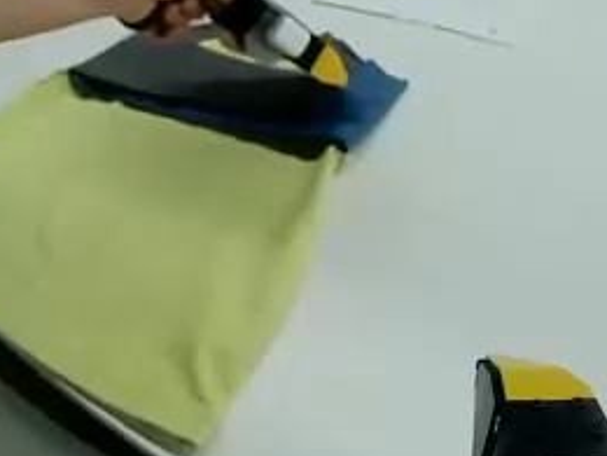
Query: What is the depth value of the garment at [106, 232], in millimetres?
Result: Approx. 322 millimetres.
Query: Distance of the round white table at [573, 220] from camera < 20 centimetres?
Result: Nope.
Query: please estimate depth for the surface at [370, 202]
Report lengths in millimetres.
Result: Approx. 356 millimetres.
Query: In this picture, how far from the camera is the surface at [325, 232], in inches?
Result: Approx. 13.2 inches.
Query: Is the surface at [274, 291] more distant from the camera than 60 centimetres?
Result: Nope.
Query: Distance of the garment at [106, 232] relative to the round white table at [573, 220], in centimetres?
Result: Approx. 34.6 centimetres.
